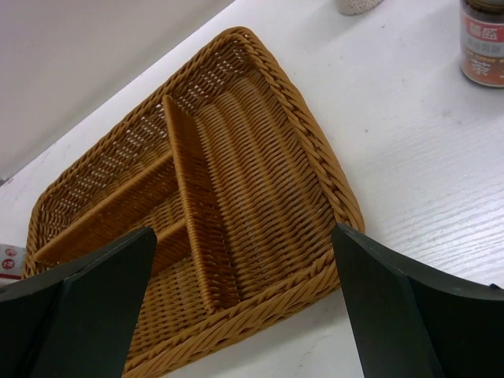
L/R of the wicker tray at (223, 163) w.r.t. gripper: left
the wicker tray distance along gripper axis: 0.161m
